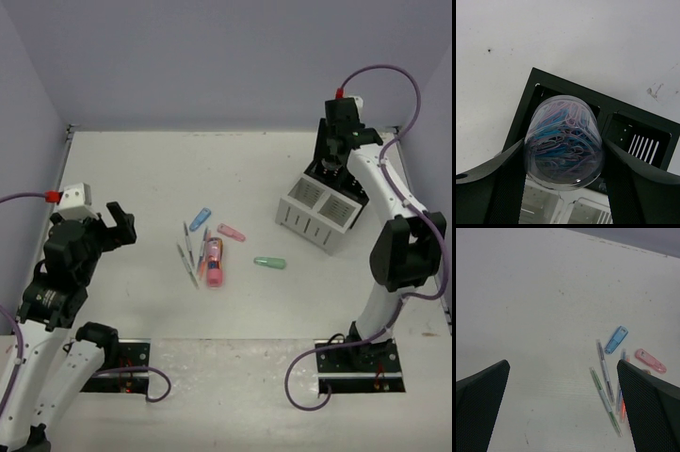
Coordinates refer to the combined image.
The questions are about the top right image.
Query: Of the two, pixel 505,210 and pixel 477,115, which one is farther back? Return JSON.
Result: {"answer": "pixel 477,115"}
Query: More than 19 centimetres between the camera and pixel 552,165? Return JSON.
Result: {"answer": false}
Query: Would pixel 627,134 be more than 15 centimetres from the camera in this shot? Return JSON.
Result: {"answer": true}
